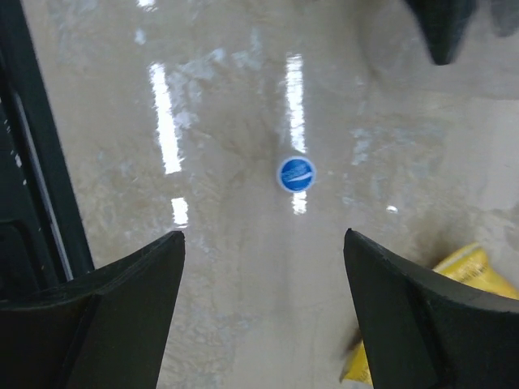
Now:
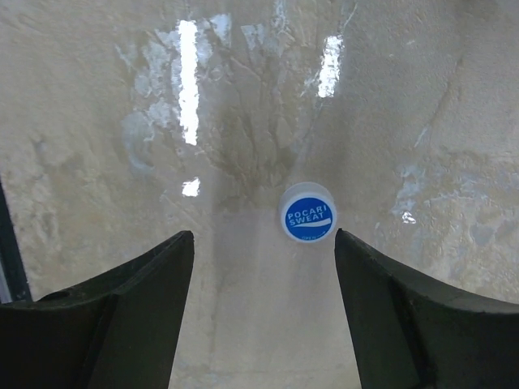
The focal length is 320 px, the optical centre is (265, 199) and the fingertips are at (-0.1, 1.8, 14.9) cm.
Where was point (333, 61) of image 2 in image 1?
[295, 67]
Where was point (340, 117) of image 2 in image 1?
[305, 104]
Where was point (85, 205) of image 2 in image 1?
[135, 195]
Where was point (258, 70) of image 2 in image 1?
[246, 80]
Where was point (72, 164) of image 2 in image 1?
[124, 165]
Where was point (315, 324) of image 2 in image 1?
[316, 261]
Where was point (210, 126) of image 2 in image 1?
[219, 123]
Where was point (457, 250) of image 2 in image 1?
[405, 185]
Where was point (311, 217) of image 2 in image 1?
[298, 172]
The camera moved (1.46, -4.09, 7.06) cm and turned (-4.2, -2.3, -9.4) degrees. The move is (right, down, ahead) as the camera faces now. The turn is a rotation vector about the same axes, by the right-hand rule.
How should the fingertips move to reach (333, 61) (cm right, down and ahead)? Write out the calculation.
Match in image 1: (295, 67)
Lens distortion: small
With the camera's turn undone = (295, 67) rotated by (4.2, 2.3, 9.4) degrees = (333, 46)
Shift in y = 46 - 61 = -15 px
Pixels from centre = 46 - 199 = -153 px
Depth = (focal length * move down - pixels from centre * move ahead) / shift = (320 * (-4.09) - (-153) * 7.06) / (-15) = (-1308.8 - (-1080.18)) / (-15) = -228.62 / (-15) = 15.2 cm
Right of the camera = (x - centre x) * depth / focal length = (333 - 265) * 15.2 / 320 = 3.2 cm
Down from the camera = (y - centre y) * depth / focal length = (61 - 199) * 15.2 / 320 = -6.6 cm
Offset = (right, down, depth) - fingertips = (3.2, -6.6, 15.2) - (-0.1, 1.8, 14.9) = (3.3, -8.4, 0.3) cm
Would closing now pinch that exact spot? no
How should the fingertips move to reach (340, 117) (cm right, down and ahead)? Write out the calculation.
Match in image 1: (305, 104)
Lens distortion: small
With the camera's turn undone = (305, 104) rotated by (4.2, 2.3, 9.4) degrees = (337, 86)
Shift in y = 86 - 117 = -31 px
Pixels from centre = 86 - 199 = -113 px
Depth = (focal length * move down - pixels from centre * move ahead) / shift = (320 * (-4.09) - (-113) * 7.06) / (-31) = (-1308.8 - (-797.78)) / (-31) = -511.02 / (-31) = 16.5 cm
Right of the camera = (x - centre x) * depth / focal length = (340 - 265) * 16.5 / 320 = 3.9 cm
Down from the camera = (y - centre y) * depth / focal length = (117 - 199) * 16.5 / 320 = -4.2 cm
Offset = (right, down, depth) - fingertips = (3.9, -4.2, 16.5) - (-0.1, 1.8, 14.9) = (4.0, -6.0, 1.6) cm
Would closing now pinch that exact spot? no
